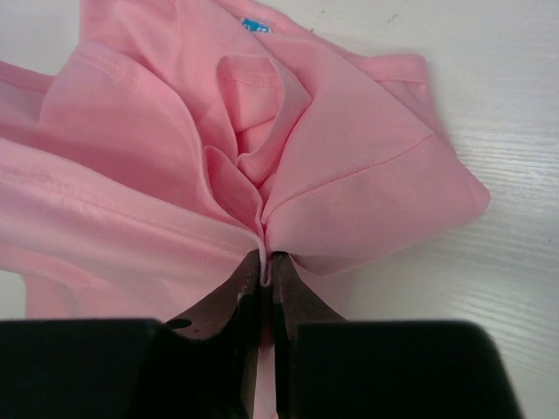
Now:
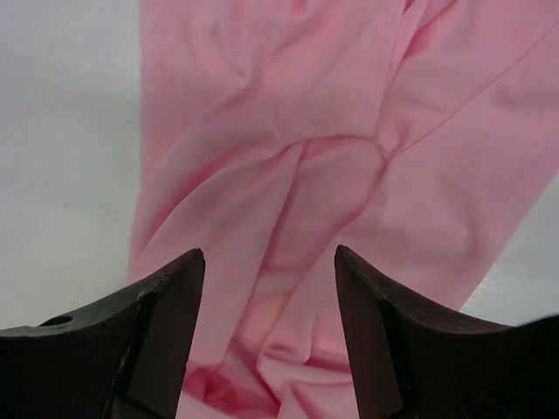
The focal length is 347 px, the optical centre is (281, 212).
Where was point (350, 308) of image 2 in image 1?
on the gripper
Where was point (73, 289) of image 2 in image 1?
out of view
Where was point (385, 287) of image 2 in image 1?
on the gripper
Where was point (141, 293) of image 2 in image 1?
on the gripper
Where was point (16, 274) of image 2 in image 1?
out of view
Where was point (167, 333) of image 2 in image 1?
on the gripper
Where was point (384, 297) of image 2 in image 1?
on the gripper
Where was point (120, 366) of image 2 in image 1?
on the gripper
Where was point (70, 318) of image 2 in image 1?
on the gripper
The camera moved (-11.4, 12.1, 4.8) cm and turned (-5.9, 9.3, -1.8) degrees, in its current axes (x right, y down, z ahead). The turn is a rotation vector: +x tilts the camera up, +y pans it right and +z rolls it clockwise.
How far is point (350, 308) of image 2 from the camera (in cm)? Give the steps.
In image 1: it moves with the camera, so can't triangulate
Depth ≈ 11.9 cm
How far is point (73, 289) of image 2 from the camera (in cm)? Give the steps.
In image 1: out of view, so can't triangulate
Depth ≈ 26.1 cm
